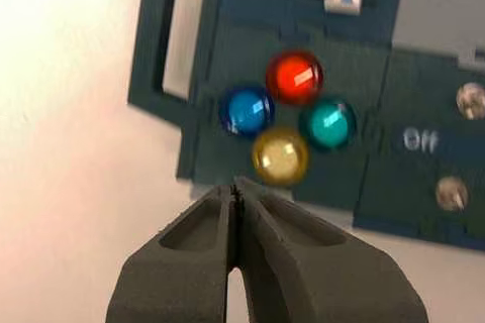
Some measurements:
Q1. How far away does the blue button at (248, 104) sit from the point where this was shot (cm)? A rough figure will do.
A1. 25 centimetres

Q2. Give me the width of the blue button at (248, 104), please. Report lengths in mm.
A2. 30 millimetres

